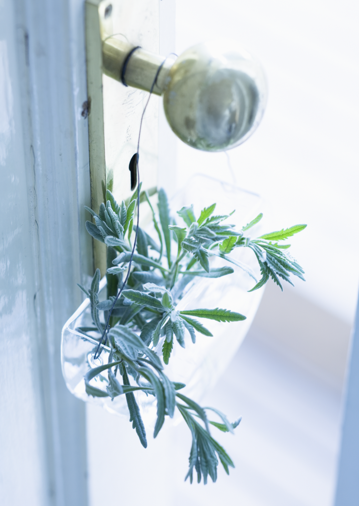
Estimate the camera's range to the clear glass vessel. Use m. Number only.
Answer:
0.445
Estimate the camera's range to the black wire. Use m. Number only.
Answer:
0.415
How wide is the clear glass vessel from the gripper's point of view? Use m. Number only.
Answer:
0.085
Guess the length of the clear glass vessel. Use m. Number only.
Answer:
0.145
